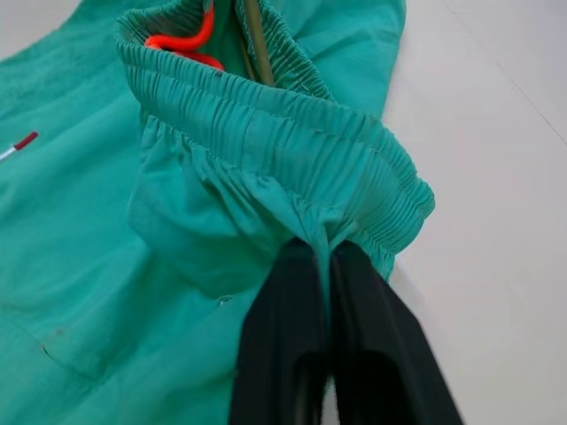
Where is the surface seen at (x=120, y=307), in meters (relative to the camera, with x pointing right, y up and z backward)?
(-0.058, -0.034, -0.126)

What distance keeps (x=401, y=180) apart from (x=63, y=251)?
13.2 cm

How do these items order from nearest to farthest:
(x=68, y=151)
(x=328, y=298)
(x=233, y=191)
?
(x=328, y=298), (x=233, y=191), (x=68, y=151)

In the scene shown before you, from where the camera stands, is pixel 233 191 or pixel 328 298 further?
pixel 233 191

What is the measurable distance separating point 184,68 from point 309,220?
0.061 meters

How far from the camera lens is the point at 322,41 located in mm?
215

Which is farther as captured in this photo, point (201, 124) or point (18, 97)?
point (18, 97)

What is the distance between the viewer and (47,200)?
0.518 ft

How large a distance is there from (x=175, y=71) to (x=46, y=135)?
0.105 metres

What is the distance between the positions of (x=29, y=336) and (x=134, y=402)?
4.8 cm

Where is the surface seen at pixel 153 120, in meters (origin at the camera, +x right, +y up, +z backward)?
(-0.044, 0.032, -0.121)

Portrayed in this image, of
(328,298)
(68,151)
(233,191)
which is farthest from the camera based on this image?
(68,151)

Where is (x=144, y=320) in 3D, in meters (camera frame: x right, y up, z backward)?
(-0.050, -0.040, -0.130)

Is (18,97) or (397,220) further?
(18,97)

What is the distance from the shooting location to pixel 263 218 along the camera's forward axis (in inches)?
3.88

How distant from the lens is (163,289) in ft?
0.439

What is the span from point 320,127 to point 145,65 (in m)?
0.064

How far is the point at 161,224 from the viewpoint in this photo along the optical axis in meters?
0.119

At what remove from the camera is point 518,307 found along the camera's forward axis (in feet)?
0.667

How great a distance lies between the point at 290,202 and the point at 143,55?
0.069 meters

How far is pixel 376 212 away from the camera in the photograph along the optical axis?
0.317 ft

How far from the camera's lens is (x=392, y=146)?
0.091 metres

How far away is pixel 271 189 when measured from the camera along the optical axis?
0.307 ft
